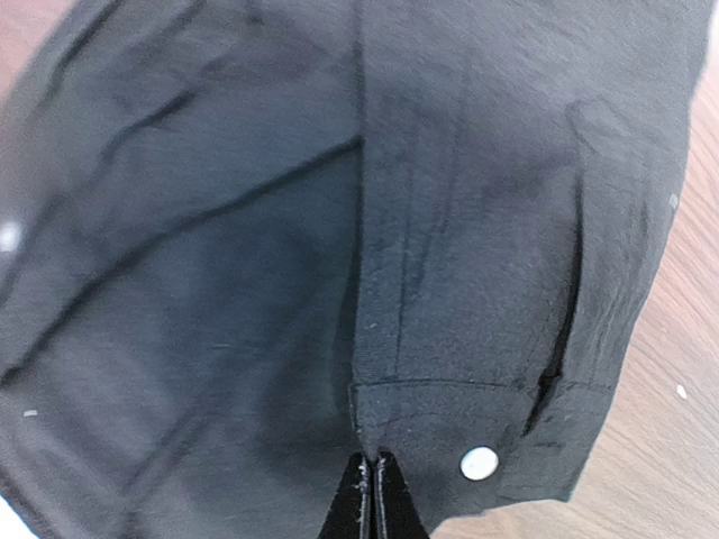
How far back from the lens is the spot at pixel <575, 243> (centimeters)? Use a full sentence.
The camera is separated from the spot at pixel <575, 243> by 12.2 cm.
distance the spot at pixel <415, 307> and the spot at pixel <235, 92>
Measure in centimeters. Use a full sentence.
The Euclidean distance from the spot at pixel <415, 307> to the spot at pixel <235, 92> measures 9.3 cm.
Find the distance between the spot at pixel <235, 92> and the camera. Measure in centimeters. Use a full sentence.
The spot at pixel <235, 92> is at a depth of 11.4 cm.
What's the distance from my viewpoint to the spot at pixel <289, 146> (centimeters)? Use a full sentence.
The picture puts the spot at pixel <289, 146> at a depth of 11.5 cm.
Does the spot at pixel <545, 96> lie beyond 20 cm of the camera? (Y/N)
N
please estimate depth for the spot at pixel <415, 307>
Measure in centimeters. Use a full sentence.
From the viewpoint of this photo, the spot at pixel <415, 307> is 11.8 cm away.
What's the distance from my viewpoint to the spot at pixel <145, 79> (centimeters)? Tell me briefly.
The spot at pixel <145, 79> sits 11.1 cm from the camera.
